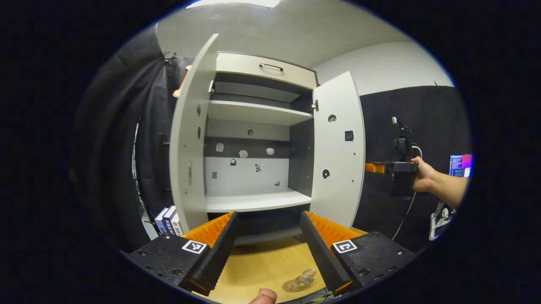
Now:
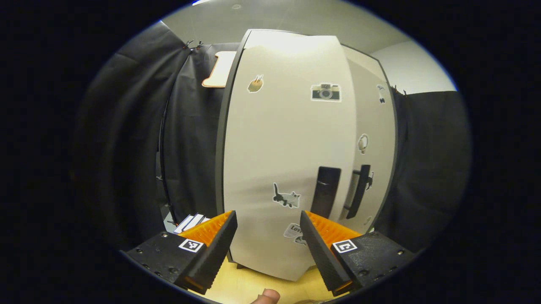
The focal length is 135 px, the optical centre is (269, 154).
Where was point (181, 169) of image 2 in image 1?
[153, 168]
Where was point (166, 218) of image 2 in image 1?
[143, 216]
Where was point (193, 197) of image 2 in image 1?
[165, 195]
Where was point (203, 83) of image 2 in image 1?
[174, 94]
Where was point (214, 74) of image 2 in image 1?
[183, 86]
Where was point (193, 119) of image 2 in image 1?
[163, 125]
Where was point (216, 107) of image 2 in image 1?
hidden
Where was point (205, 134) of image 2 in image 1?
hidden
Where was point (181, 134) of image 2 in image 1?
[153, 138]
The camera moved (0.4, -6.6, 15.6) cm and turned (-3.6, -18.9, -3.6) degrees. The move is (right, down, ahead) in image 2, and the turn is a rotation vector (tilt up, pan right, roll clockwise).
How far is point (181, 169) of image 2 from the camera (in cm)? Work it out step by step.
Same point in image 1: (153, 168)
Lens distortion: too large to triangulate
Depth by eye: about 56.8 cm
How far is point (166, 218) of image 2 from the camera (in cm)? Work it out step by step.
Same point in image 1: (143, 216)
Lens distortion: too large to triangulate
Depth by eye: about 55.4 cm
